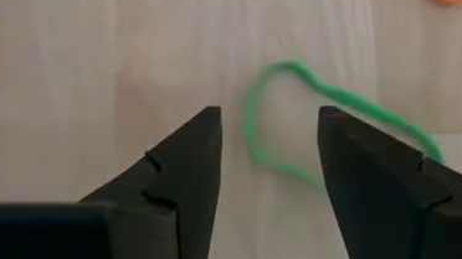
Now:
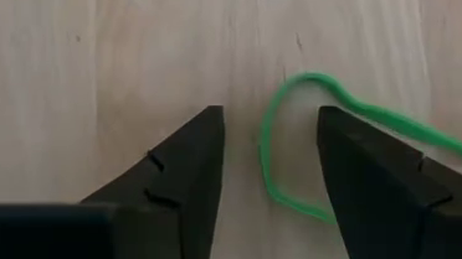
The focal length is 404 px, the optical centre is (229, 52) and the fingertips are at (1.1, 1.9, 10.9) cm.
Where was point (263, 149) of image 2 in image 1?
[249, 122]
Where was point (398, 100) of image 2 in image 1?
[353, 84]
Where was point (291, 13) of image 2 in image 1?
[273, 13]
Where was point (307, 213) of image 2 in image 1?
[287, 172]
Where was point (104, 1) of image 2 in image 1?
out of view
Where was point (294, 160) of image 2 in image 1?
[275, 130]
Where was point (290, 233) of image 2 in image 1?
[270, 187]
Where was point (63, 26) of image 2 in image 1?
[88, 18]
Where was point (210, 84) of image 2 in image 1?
[207, 68]
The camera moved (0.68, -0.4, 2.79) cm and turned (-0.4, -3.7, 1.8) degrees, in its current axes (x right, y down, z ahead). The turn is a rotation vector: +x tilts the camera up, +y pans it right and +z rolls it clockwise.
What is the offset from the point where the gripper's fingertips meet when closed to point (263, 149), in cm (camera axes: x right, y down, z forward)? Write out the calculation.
In image 1: (249, 122)
Lens distortion: small
Without the rotation = (249, 122) rotated by (0.4, 3.7, -1.8) degrees = (277, 118)
Disparity in y = 118 - 149 = -31 px
Pixels from centre = 118 - 52 = 66 px
Depth = (focal length * move down - pixels from centre * move ahead) / disparity = (404 * (-0.4) - 66 * 2.79) / (-31) = (-161.6 - 184.14) / (-31) = -345.74 / (-31) = 11.2 cm
Right of the camera = (x - centre x) * depth / focal length = (263 - 229) * 11.2 / 404 = 0.9 cm
Down from the camera = (y - centre y) * depth / focal length = (149 - 52) * 11.2 / 404 = 2.7 cm
From the fingertips = (right, down, depth) - fingertips = (0.9, 2.7, 11.2) - (1.1, 1.9, 10.9) = (-0.2, 0.8, 0.3) cm
If I closed now, would that point be between the fingertips? yes
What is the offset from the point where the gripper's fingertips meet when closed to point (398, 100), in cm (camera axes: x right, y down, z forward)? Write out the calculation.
In image 1: (353, 84)
Lens distortion: small
Without the rotation = (353, 84) rotated by (0.4, 3.7, -1.8) degrees = (383, 77)
Disparity in y = 77 - 100 = -23 px
Pixels from centre = 77 - 52 = 25 px
Depth = (focal length * move down - pixels from centre * move ahead) / disparity = (404 * (-0.4) - 25 * 2.79) / (-23) = (-161.6 - 69.75) / (-23) = -231.35 / (-23) = 10.1 cm
Right of the camera = (x - centre x) * depth / focal length = (398 - 229) * 10.1 / 404 = 4.2 cm
Down from the camera = (y - centre y) * depth / focal length = (100 - 52) * 10.1 / 404 = 1.2 cm
From the fingertips = (right, down, depth) - fingertips = (4.2, 1.2, 10.1) - (1.1, 1.9, 10.9) = (3.1, -0.7, -0.8) cm
If I closed now, would that point be between the fingertips? maybe
